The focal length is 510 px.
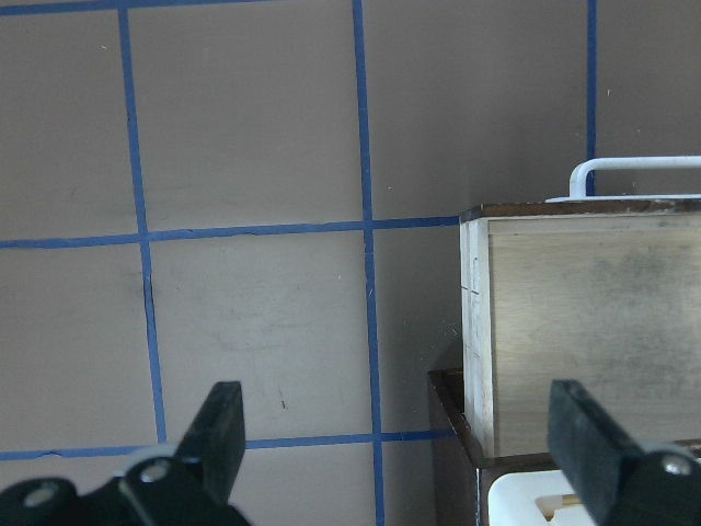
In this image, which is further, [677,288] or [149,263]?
[149,263]

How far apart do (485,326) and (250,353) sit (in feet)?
0.88

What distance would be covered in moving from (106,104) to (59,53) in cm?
6.9

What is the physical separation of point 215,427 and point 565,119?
52.5 cm

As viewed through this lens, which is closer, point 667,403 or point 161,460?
point 161,460

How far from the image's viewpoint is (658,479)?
0.314 ft

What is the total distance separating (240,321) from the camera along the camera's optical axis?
1.820ft

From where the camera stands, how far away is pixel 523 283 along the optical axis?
433mm

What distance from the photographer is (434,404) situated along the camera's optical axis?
1.713 ft

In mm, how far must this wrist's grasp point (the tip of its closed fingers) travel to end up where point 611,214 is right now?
280

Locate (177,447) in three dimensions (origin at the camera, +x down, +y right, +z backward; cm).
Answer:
(4.0, -3.9, -11.0)

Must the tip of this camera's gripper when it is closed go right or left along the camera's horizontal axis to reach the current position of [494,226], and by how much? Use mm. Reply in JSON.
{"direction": "right", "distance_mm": 94}

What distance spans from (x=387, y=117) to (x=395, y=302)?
197 mm

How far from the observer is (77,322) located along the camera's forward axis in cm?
55.2

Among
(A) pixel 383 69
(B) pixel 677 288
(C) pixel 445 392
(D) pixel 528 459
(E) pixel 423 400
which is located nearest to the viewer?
(D) pixel 528 459

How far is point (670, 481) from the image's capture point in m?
0.09

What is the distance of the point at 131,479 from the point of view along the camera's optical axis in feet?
0.31

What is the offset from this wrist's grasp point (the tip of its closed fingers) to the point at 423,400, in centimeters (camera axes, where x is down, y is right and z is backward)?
(11.5, 5.9, -40.7)

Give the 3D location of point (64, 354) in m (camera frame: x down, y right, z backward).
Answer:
(0.101, -0.320, -0.555)

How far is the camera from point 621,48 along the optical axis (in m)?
0.53

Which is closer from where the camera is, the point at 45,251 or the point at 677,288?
the point at 677,288

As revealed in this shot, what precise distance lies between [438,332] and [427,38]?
1.015ft

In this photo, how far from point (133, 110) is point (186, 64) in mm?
74

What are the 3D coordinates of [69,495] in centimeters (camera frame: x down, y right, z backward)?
(4.3, -5.3, -9.3)

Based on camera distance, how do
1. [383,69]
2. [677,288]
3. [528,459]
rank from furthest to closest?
[383,69], [677,288], [528,459]

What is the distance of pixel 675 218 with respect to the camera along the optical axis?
38.8cm

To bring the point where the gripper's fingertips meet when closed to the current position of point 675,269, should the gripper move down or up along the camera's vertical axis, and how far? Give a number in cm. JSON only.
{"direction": "up", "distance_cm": 3.2}
